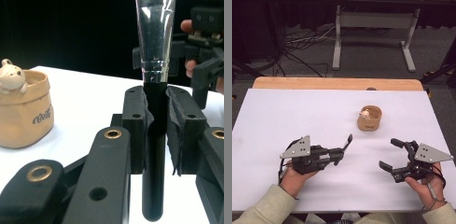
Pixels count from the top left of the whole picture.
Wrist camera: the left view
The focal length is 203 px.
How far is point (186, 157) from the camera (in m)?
0.08
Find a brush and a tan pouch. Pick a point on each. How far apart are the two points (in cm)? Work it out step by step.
Brush: at (154, 154), depth ≈ 9.9 cm
Tan pouch: at (15, 114), depth ≈ 23.5 cm
Difference across the image ≈ 15.4 cm
Depth difference = 23.5 - 9.9 = 13.6 cm
Total distance = sqrt(difference across the image^2 + depth difference^2) = sqrt(15.4^2 + 13.6^2) = 20.5 cm
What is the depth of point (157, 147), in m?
0.10
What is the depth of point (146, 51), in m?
0.09
